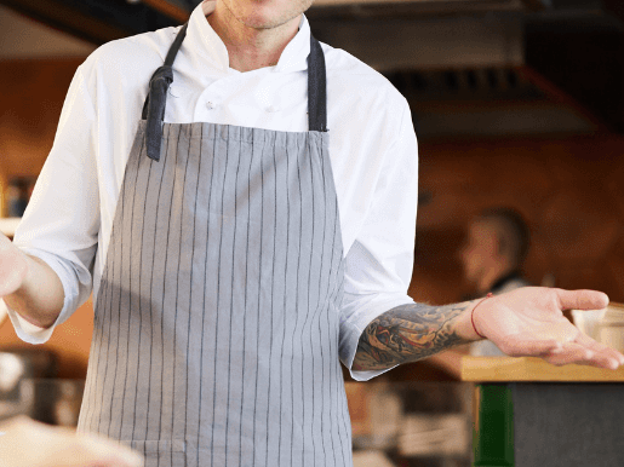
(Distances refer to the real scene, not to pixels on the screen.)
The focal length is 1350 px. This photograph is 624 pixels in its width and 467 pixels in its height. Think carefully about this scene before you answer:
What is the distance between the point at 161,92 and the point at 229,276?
25 cm

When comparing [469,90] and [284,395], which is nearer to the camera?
[284,395]

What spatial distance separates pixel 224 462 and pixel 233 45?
55 centimetres

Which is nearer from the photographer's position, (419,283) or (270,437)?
(270,437)

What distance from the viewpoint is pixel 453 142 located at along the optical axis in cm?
603

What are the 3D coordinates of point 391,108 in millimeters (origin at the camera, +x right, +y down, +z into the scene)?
(103, -162, 1753)

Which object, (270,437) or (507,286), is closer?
(270,437)

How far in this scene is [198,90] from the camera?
1.71 m

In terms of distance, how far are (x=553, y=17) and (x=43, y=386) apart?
1957 mm

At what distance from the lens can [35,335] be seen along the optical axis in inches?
65.2

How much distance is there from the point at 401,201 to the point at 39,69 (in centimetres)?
481

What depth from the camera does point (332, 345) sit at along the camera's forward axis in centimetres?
166

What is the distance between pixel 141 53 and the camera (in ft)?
5.69

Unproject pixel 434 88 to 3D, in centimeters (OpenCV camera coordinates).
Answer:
(46, -55, 514)

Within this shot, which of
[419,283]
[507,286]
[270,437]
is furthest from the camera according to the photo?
[419,283]

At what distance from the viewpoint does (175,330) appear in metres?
1.57

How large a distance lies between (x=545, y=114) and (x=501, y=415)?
314 cm

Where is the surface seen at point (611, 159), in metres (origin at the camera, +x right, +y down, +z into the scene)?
(1.27, -0.32, 5.83)

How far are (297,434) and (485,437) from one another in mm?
1160

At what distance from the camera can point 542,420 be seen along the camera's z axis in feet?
8.58

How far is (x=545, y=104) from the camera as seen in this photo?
5.43m

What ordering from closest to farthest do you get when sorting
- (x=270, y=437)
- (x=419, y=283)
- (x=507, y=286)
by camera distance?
(x=270, y=437), (x=507, y=286), (x=419, y=283)

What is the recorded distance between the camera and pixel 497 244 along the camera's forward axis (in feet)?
17.3
